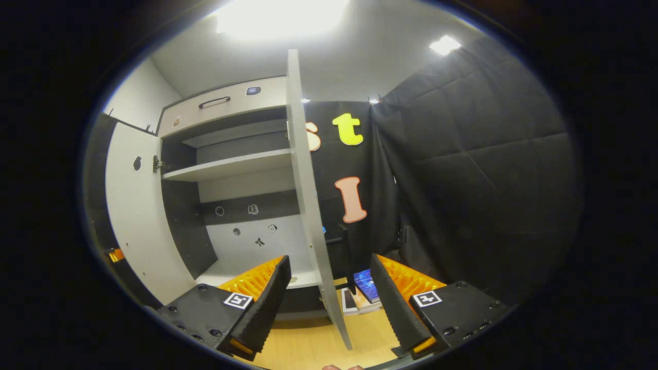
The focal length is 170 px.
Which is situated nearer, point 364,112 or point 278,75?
point 278,75

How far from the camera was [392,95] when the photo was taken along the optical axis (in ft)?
2.844

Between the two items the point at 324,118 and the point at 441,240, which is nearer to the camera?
the point at 441,240

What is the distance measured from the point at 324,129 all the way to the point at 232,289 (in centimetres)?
104.0

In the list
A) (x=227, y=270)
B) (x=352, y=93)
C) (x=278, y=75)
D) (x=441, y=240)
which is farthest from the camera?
(x=352, y=93)

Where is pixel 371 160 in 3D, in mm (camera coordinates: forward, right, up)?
(1052, 272, 214)

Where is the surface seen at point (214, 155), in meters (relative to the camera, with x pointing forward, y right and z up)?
(0.555, -0.486, 0.160)

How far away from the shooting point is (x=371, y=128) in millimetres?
1080

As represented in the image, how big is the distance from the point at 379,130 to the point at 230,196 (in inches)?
40.10

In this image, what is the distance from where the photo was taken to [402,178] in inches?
36.99

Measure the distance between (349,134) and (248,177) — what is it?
70.9 centimetres

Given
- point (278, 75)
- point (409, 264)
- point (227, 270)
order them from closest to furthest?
point (278, 75)
point (227, 270)
point (409, 264)

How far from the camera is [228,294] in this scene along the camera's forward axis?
0.206ft

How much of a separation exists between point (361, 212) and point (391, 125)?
2.159 ft

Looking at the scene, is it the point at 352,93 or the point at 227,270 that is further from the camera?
the point at 352,93

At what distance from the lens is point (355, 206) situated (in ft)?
3.252

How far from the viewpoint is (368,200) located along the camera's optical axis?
1.024 m

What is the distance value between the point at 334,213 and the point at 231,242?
23.34 inches

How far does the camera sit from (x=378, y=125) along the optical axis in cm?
105.6

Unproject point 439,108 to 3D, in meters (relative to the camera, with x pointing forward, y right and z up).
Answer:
(0.574, 0.523, 0.437)

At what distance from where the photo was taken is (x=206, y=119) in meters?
0.336

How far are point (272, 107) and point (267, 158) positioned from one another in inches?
6.49

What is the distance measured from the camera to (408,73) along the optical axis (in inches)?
31.66
